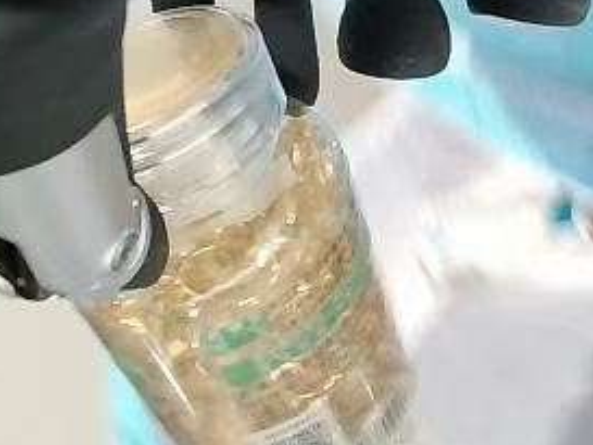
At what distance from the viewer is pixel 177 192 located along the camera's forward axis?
114 millimetres

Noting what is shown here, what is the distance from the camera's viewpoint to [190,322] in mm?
124

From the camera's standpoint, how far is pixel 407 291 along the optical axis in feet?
1.713

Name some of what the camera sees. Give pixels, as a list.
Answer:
- bottle (255, 333)

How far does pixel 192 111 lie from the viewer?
0.111 m
